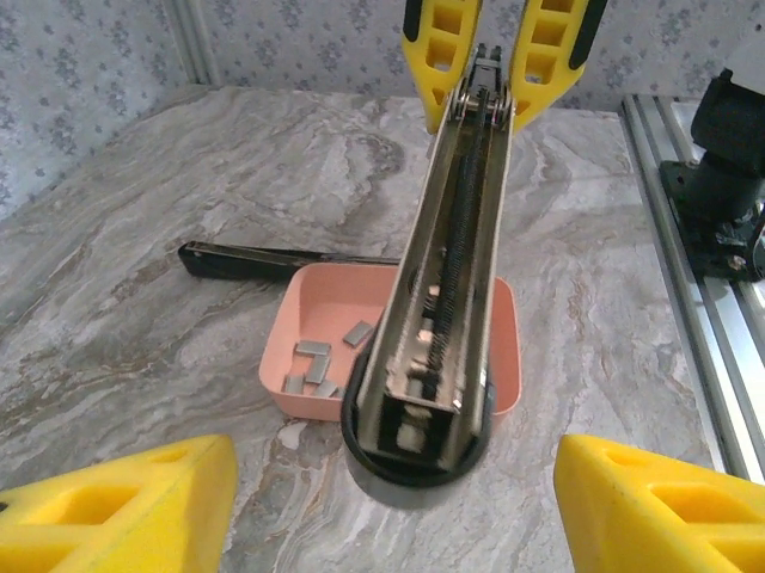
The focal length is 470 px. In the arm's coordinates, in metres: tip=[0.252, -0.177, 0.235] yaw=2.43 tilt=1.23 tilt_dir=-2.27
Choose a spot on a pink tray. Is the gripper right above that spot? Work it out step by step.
Pink tray: at (357, 293)
Spot straight below the gripper: (394, 463)
Gap right in the picture ≈ -0.043 m
Gap up in the picture ≈ 0.251 m
Picture right, in the arm's axes = (cos(yaw), sin(yaw)) = (cos(2.43), sin(2.43)) = (-0.757, 0.653)
Picture up, in the arm's axes = (-sin(yaw), cos(yaw)) = (-0.653, -0.757)
Move = gap right × picture right + gap up × picture up = -0.043 × (-0.757, 0.653) + 0.251 × (-0.653, -0.757) = (-0.131, -0.218) m
New position = tip + move = (0.252, -0.177) + (-0.131, -0.218) = (0.121, -0.395) m
Length of the move = √((-0.131)² + (-0.218)²) = 0.254 m
Lined up (within 0.02 m)? 0.254 ≥ 0.02, so no
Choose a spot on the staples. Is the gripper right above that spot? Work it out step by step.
Staples: at (317, 364)
Spot straight below the gripper: (394, 463)
Gap right in the picture ≈ -0.073 m
Gap up in the picture ≈ 0.180 m
Picture right, in the arm's axes = (cos(yaw), sin(yaw)) = (cos(2.43), sin(2.43)) = (-0.757, 0.653)
Picture up, in the arm's axes = (-sin(yaw), cos(yaw)) = (-0.653, -0.757)
Move = gap right × picture right + gap up × picture up = -0.073 × (-0.757, 0.653) + 0.180 × (-0.653, -0.757) = (-0.062, -0.184) m
New position = tip + move = (0.252, -0.177) + (-0.062, -0.184) = (0.190, -0.361) m
Length of the move = √((-0.062)² + (-0.184)²) = 0.194 m
Lined up (within 0.02 m)? 0.194 ≥ 0.02, so no
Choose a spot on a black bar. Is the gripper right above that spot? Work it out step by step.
Black bar: at (275, 257)
Spot straight below the gripper: (394, 463)
Gap right in the picture ≈ -0.121 m
Gap up in the picture ≈ 0.289 m
Picture right, in the arm's axes = (cos(yaw), sin(yaw)) = (cos(2.43), sin(2.43)) = (-0.757, 0.653)
Picture up, in the arm's axes = (-sin(yaw), cos(yaw)) = (-0.653, -0.757)
Move = gap right × picture right + gap up × picture up = -0.121 × (-0.757, 0.653) + 0.289 × (-0.653, -0.757) = (-0.097, -0.298) m
New position = tip + move = (0.252, -0.177) + (-0.097, -0.298) = (0.155, -0.475) m
Length of the move = √((-0.097)² + (-0.298)²) = 0.313 m
Lined up (within 0.02 m)? 0.313 ≥ 0.02, so no
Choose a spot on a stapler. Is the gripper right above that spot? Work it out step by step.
Stapler: at (448, 273)
Spot straight below the gripper: (394, 463)
Gap right in the picture ≈ 0.013 m
Gap up in the picture ≈ 0.035 m
Picture right, in the arm's axes = (cos(yaw), sin(yaw)) = (cos(2.43), sin(2.43)) = (-0.757, 0.653)
Picture up, in the arm's axes = (-sin(yaw), cos(yaw)) = (-0.653, -0.757)
Move = gap right × picture right + gap up × picture up = 0.013 × (-0.757, 0.653) + 0.035 × (-0.653, -0.757) = (-0.033, -0.018) m
New position = tip + move = (0.252, -0.177) + (-0.033, -0.018) = (0.219, -0.195) m
Length of the move = √((-0.033)² + (-0.018)²) = 0.038 m
Lined up (within 0.02 m)? 0.038 ≥ 0.02, so no
